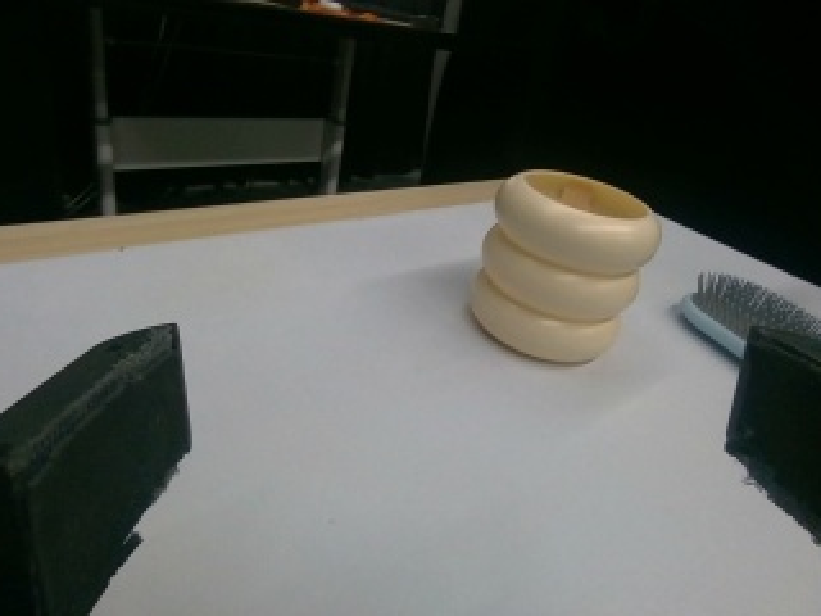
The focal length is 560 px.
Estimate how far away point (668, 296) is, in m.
0.488
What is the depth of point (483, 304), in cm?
36.4
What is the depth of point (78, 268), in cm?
34.6
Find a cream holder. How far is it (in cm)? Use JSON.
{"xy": [573, 239], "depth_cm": 31.2}
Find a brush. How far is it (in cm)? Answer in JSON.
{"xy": [729, 306], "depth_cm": 43.8}
